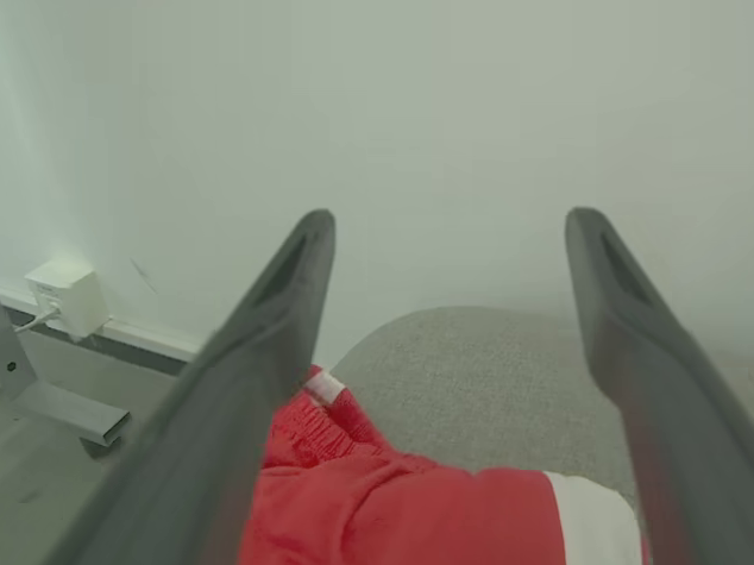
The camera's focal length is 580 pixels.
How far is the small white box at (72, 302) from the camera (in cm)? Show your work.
Actual size ≈ 11.8 cm
Edges: (52, 260), (87, 334)
Apparent size = √((87 − 52)² + (334 − 260)²) = 82 px
Depth = focal length × actual size ÷ apparent size = 580 × 11.8 ÷ 82 = 83.5 cm
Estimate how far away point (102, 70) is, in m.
0.648
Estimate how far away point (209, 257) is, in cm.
69.0
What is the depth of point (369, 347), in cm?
40.1
